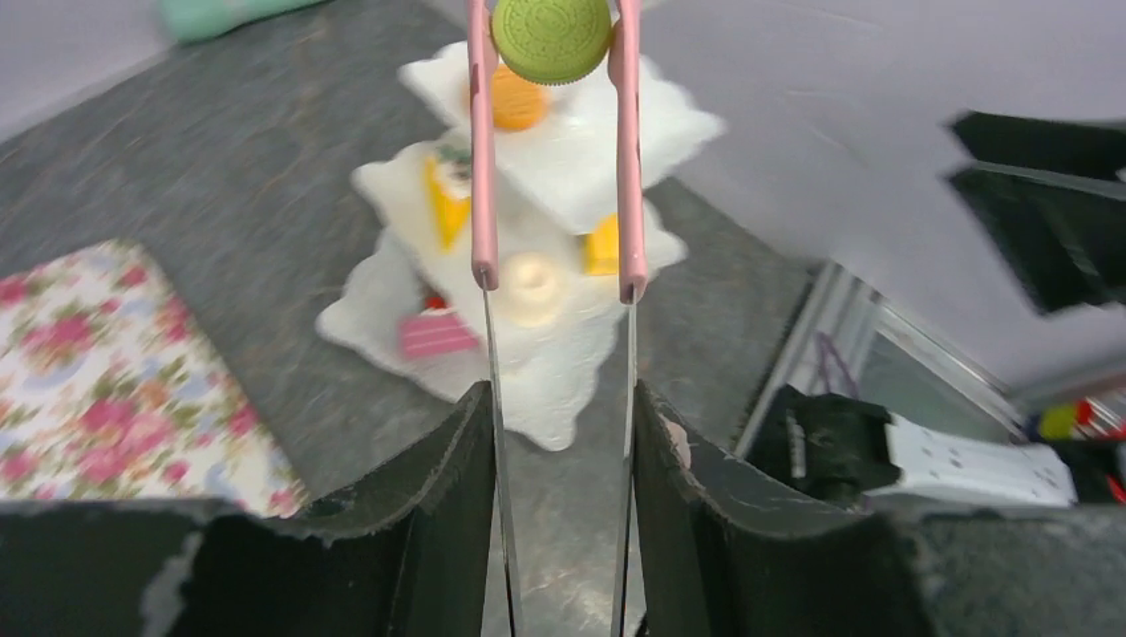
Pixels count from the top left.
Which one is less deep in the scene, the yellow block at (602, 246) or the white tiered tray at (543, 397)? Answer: the yellow block
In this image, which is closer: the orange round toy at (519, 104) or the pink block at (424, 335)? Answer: the orange round toy
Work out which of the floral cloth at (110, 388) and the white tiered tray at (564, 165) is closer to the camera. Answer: the white tiered tray
